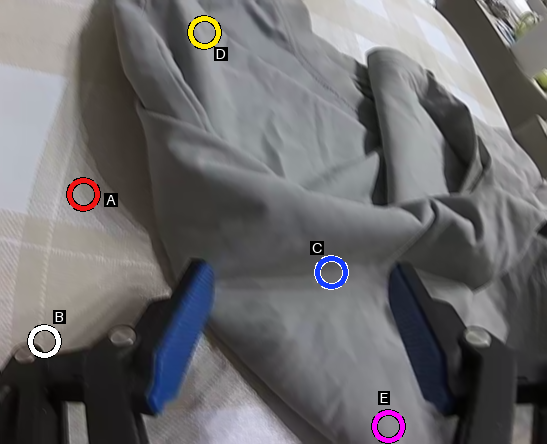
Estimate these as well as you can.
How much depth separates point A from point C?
26 mm

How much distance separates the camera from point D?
184 mm

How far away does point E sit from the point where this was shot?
151 mm

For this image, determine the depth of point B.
115 mm

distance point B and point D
181 mm

